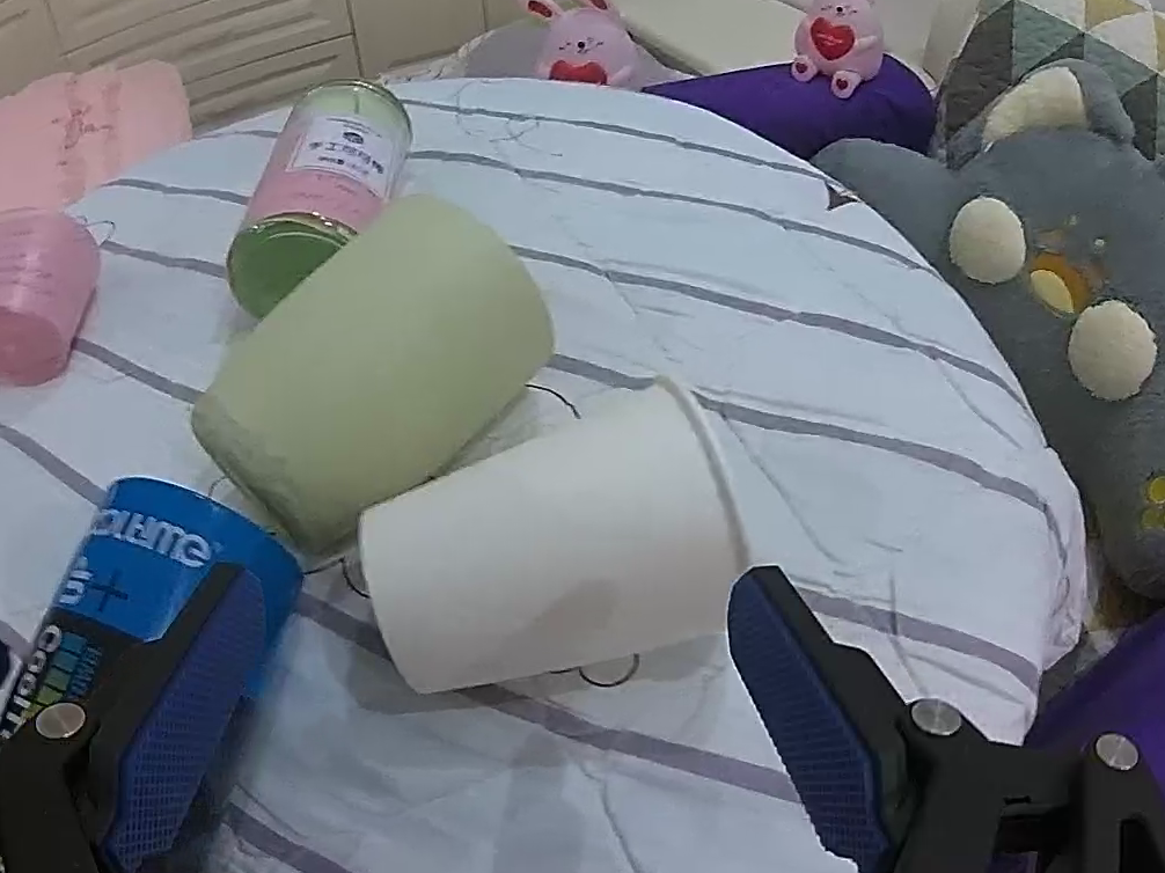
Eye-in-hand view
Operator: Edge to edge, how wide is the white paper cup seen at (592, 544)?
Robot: ~2.2 inches
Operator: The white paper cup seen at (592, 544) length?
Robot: ~3.3 inches
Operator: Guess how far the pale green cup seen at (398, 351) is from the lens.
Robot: ~8.0 inches
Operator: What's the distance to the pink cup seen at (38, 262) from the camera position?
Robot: ~11.0 inches
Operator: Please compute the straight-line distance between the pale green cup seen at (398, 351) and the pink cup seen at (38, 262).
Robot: ~8.1 inches
